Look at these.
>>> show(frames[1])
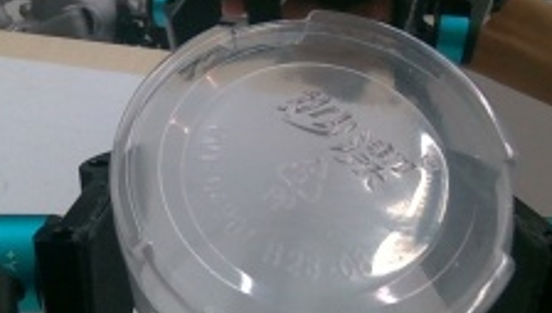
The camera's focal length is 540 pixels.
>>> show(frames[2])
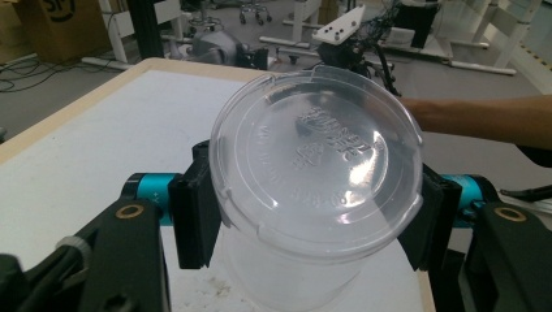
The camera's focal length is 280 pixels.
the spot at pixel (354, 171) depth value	88 mm
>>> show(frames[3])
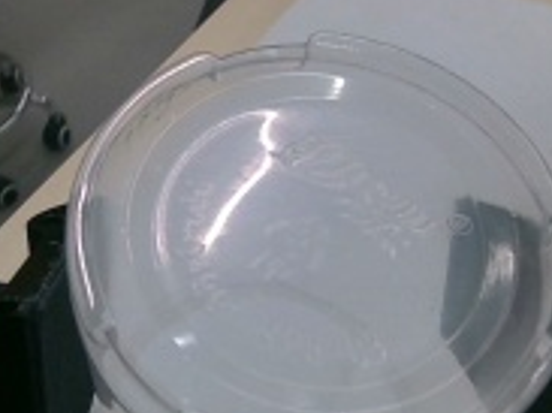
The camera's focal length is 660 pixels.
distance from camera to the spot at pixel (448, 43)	604 mm
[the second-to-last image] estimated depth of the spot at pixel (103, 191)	331 mm
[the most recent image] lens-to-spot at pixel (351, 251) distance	93 mm
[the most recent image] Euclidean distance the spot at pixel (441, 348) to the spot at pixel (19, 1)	1903 mm
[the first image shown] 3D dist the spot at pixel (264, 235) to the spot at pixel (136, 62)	567 mm
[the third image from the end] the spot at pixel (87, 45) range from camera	655 mm
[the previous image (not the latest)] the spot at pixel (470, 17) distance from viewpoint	3364 mm
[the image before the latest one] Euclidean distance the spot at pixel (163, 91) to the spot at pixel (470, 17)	4109 mm
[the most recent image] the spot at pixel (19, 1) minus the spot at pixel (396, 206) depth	1655 mm
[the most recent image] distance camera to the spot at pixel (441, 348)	87 mm
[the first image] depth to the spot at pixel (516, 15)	335 mm
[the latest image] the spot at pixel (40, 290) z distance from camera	82 mm
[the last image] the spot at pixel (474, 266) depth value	93 mm
